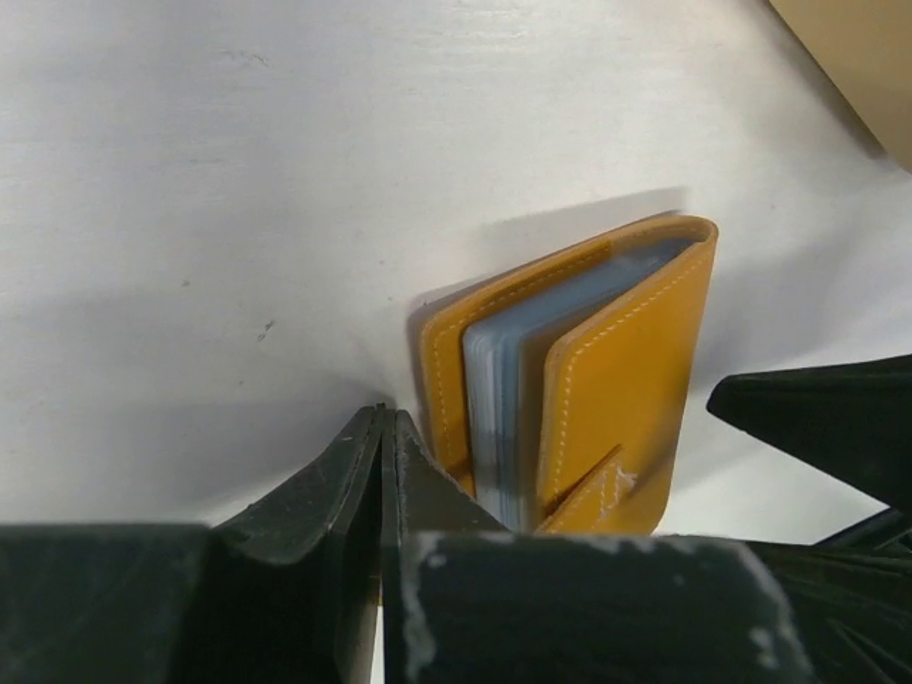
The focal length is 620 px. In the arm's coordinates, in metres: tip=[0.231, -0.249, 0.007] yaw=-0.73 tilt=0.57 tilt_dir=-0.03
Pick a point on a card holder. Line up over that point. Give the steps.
Card holder: pixel (617, 366)
Spot straight below the gripper: (381, 410)
Error right in the image ~ 0.041 m
Error up in the image ~ 0.020 m
Image right, in the arm's axes = (cos(yaw), sin(yaw)) = (cos(-0.73), sin(-0.73)) = (0.745, -0.667)
Image up, in the arm's axes = (-sin(yaw), cos(yaw)) = (0.667, 0.745)
Move = error right * image right + error up * image up = 0.041 * (0.745, -0.667) + 0.020 * (0.667, 0.745) = (0.044, -0.012) m
Goal = tip + move = (0.231, -0.249) + (0.044, -0.012) = (0.275, -0.261) m
Distance to move = sqrt(0.044**2 + (-0.012)**2) = 0.046 m
Lined up to begin with (within 0.02 m)? 0.046 >= 0.02, so no
